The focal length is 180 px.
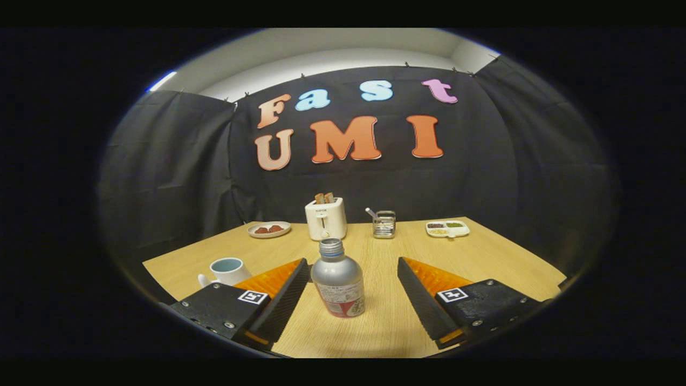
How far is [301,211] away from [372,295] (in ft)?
2.553

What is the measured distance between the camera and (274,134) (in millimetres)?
993

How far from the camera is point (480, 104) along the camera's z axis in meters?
0.680

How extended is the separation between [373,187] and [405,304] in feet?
2.332

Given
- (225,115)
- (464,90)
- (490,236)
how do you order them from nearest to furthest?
1. (490,236)
2. (464,90)
3. (225,115)

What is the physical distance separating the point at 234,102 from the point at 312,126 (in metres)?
0.824

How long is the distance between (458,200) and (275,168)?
105.6 cm

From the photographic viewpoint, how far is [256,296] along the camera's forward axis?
0.070 meters

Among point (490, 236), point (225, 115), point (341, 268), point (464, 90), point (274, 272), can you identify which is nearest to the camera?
point (274, 272)

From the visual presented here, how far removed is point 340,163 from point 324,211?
402 mm

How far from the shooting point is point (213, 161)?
2.995 ft

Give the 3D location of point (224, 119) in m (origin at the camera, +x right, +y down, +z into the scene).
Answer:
(-0.874, -0.627, 0.969)

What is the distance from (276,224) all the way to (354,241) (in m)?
0.451

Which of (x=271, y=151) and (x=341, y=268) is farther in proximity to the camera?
(x=271, y=151)

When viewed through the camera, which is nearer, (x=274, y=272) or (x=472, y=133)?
(x=274, y=272)

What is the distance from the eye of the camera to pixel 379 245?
55.2 centimetres

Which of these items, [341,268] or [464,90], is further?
[464,90]

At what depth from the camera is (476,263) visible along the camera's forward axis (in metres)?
0.318

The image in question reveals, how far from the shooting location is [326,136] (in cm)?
92.0

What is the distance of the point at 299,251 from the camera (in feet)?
1.768

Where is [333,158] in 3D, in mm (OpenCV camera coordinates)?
(-54, -212, 926)

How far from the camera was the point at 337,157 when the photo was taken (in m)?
0.919

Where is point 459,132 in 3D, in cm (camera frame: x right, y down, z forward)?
(62.0, -38.4, 75.0)
